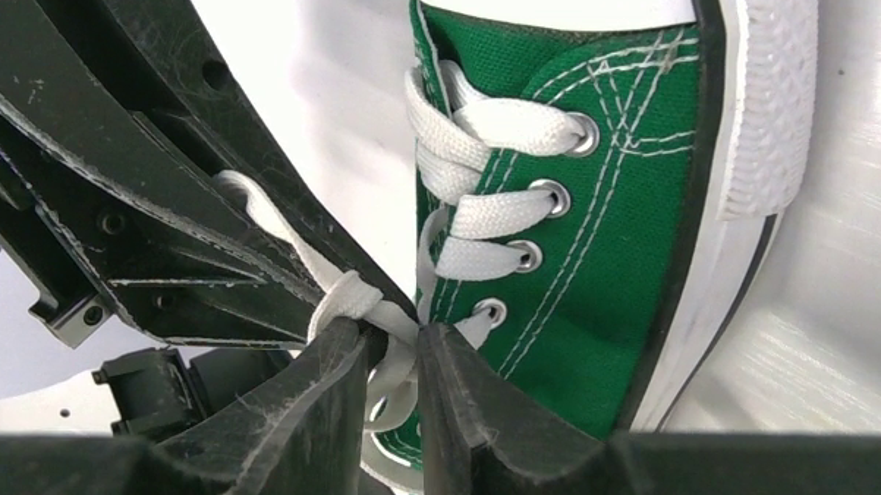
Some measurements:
To be in line with the shoe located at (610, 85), the fingertips should slide 41 millimetres right.
Counting only the direction the gripper points, the shoe is ahead of the jaw tips by 17 millimetres.
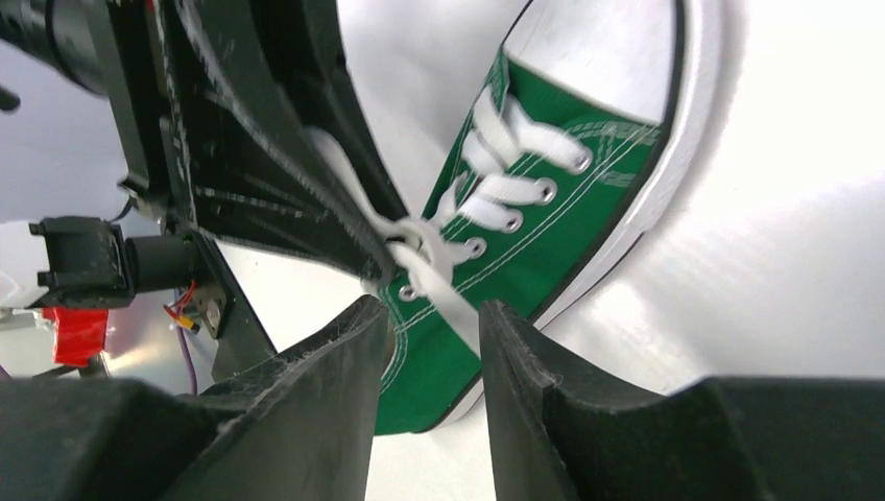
To be in line with the shoe located at (576, 143), the fingertips should slide 53 millimetres right.
Counting only the direction the gripper points, the shoe located at (576, 143) is ahead of the jaw tips by 53 millimetres.
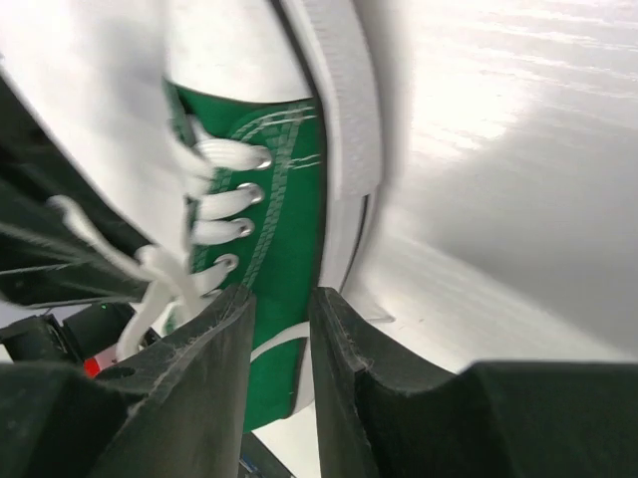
Counting only the direction the gripper points, the shoe located at (277, 143) is ahead of the jaw tips by 41 millimetres.
